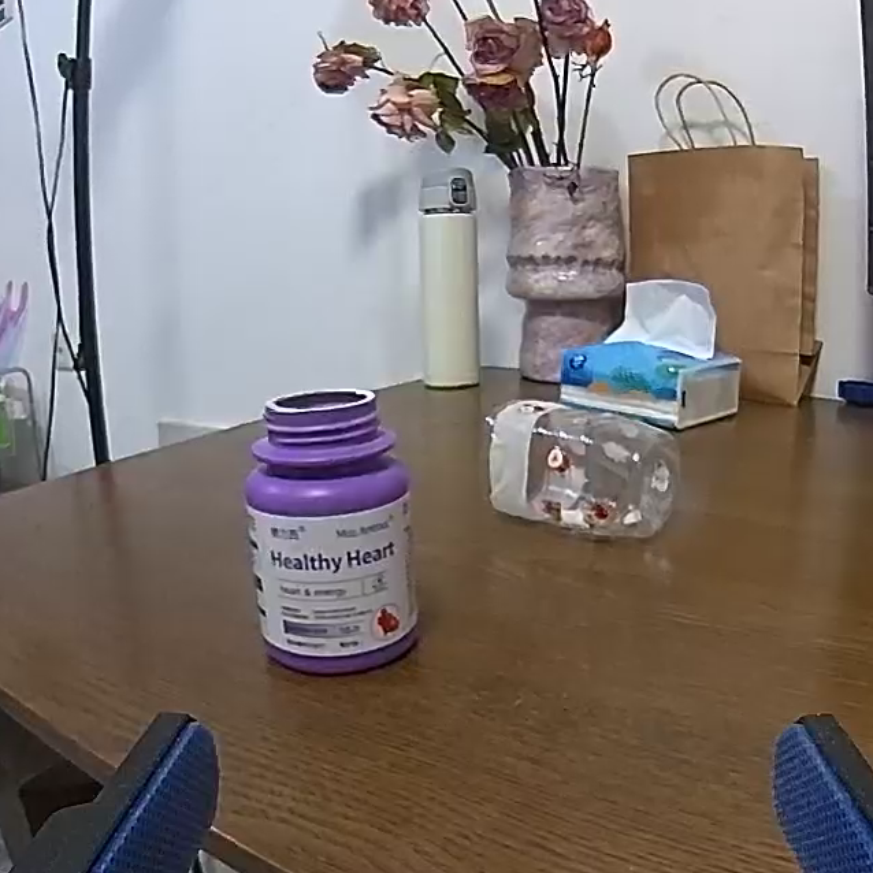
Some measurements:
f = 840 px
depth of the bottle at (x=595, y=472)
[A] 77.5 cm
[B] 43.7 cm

B

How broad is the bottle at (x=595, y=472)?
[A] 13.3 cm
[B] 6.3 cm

B

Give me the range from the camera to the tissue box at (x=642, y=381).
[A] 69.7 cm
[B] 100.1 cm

A

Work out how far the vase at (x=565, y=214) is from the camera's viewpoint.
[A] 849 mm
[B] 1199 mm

A

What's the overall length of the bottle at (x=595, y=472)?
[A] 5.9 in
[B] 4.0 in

B

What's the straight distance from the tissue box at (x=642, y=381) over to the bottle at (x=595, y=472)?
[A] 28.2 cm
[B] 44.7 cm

A

